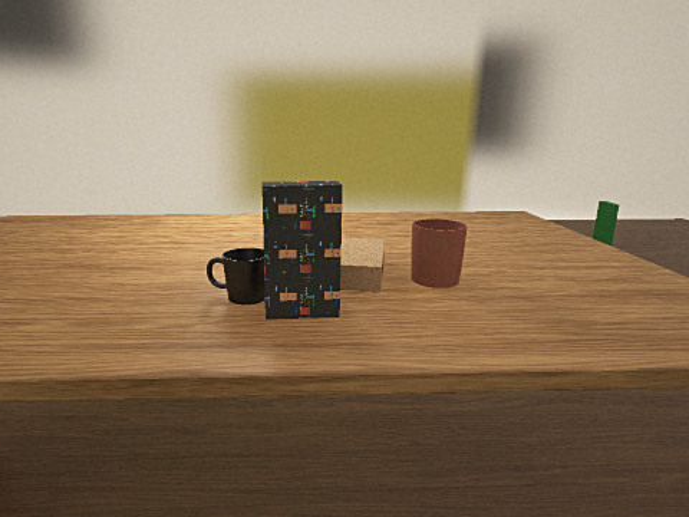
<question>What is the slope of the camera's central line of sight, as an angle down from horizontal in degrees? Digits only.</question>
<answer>17</answer>
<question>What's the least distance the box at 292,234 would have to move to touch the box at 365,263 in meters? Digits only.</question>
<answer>0.079</answer>
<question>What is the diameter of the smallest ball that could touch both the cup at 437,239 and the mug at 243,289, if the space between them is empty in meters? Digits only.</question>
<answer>0.272</answer>
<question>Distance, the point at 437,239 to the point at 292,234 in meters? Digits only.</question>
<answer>0.290</answer>
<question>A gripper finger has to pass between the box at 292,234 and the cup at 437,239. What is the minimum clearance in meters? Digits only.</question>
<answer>0.190</answer>
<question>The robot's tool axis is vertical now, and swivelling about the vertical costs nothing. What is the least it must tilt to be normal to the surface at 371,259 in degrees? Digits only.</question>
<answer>1</answer>
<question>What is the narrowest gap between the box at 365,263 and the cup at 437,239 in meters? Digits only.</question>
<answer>0.052</answer>
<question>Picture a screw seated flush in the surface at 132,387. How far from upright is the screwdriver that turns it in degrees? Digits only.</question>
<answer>89</answer>
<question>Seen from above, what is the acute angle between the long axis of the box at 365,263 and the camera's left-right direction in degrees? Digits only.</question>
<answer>84</answer>
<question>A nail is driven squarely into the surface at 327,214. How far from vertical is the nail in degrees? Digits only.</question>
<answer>90</answer>
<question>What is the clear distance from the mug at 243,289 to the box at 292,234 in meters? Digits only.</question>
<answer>0.019</answer>
